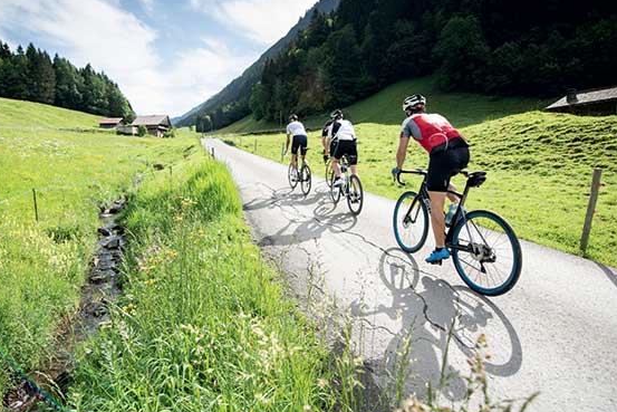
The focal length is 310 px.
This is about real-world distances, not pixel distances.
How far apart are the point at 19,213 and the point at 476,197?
13.7 meters

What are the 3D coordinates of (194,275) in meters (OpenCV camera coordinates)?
(-1.39, 0.85, 3.83)

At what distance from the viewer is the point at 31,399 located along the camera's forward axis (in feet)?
10.9

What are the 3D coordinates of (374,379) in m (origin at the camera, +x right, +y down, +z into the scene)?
(0.57, 1.50, 2.68)

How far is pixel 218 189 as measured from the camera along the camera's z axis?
838cm

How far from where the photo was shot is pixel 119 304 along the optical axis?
4667mm

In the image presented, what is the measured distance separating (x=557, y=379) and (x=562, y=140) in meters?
18.0

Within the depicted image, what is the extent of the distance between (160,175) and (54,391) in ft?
38.6

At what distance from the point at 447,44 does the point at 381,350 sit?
65107 mm

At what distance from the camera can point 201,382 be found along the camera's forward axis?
8.74 ft

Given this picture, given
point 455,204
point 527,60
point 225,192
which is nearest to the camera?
point 455,204

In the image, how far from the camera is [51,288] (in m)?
4.87

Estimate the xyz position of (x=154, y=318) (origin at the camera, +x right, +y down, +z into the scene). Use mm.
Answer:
(-1591, 1167, 3233)

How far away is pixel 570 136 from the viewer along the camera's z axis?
15884 mm

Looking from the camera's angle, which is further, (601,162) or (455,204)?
(601,162)

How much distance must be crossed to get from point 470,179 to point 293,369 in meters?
3.30

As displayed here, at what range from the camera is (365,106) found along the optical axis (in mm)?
64651

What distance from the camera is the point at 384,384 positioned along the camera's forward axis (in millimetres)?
2623

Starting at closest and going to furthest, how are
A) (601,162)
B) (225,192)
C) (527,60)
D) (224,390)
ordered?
1. (224,390)
2. (225,192)
3. (601,162)
4. (527,60)

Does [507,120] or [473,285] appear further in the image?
[507,120]

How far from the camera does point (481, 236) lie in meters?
4.12

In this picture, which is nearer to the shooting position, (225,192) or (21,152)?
(225,192)

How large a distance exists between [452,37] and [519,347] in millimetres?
64927
